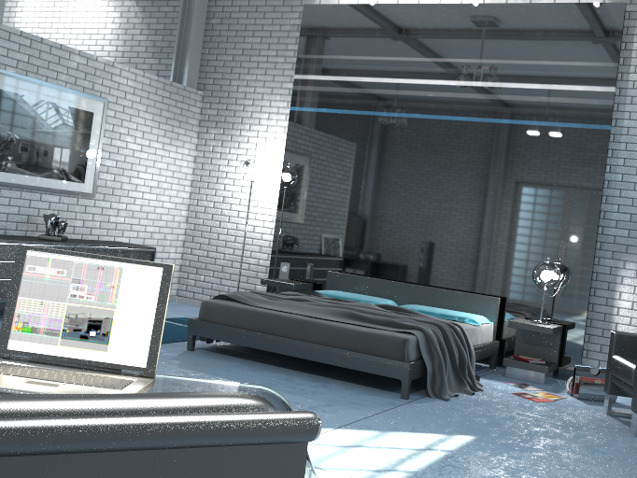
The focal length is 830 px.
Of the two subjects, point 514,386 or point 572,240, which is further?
point 572,240

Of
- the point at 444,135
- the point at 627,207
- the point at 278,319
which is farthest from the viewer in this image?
the point at 444,135

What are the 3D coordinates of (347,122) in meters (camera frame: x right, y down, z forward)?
(0.31, -1.23, 8.70)

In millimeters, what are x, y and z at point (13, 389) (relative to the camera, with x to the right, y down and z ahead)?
(-615, 304, 1705)

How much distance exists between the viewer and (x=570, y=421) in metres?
5.73

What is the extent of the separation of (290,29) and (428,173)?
7.95 ft

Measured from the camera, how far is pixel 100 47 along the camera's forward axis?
10.6 metres

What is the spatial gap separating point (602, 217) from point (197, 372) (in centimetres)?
404

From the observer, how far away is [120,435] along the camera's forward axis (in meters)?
0.67

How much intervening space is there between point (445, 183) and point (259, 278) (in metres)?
2.44

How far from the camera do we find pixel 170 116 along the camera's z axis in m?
9.32

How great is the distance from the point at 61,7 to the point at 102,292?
9.91 meters

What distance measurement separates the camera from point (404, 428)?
4925mm

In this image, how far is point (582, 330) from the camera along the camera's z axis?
7487 mm

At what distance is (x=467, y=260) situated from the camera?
8023 mm

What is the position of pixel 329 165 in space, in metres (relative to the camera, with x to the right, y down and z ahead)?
(0.12, -0.78, 8.78)

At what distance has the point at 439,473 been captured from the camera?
4084 millimetres

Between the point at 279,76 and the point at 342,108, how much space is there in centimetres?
100

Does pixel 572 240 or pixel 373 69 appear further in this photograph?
pixel 373 69

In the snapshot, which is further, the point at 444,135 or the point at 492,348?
the point at 444,135

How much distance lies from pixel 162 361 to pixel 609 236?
418 cm

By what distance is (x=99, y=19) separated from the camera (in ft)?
34.8

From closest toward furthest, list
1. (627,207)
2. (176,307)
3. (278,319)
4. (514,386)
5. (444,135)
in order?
(278,319) → (514,386) → (627,207) → (444,135) → (176,307)
